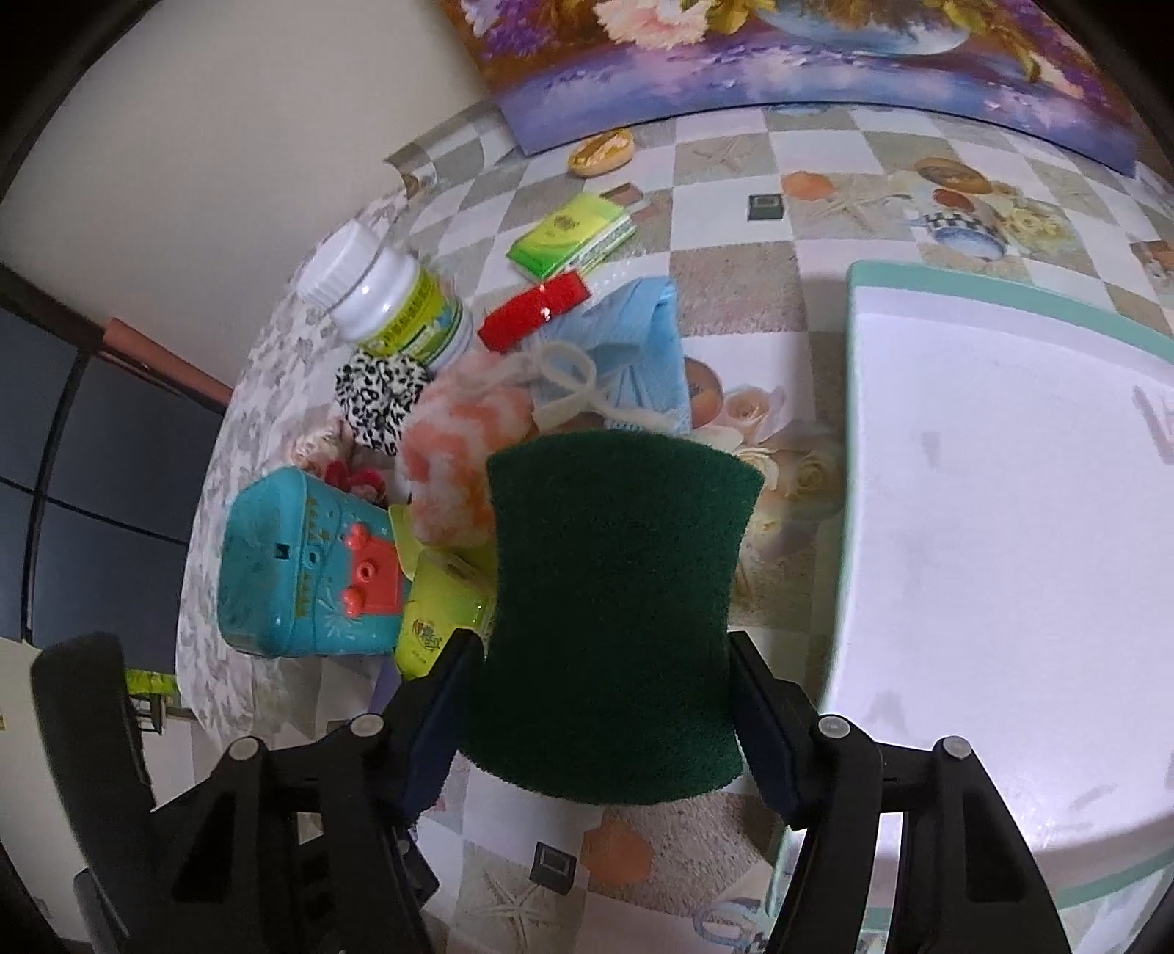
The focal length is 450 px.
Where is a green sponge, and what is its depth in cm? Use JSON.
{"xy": [612, 586], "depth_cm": 10.0}
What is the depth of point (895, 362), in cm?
14.1
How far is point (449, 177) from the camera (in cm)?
35.4
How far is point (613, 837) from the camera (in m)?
0.144
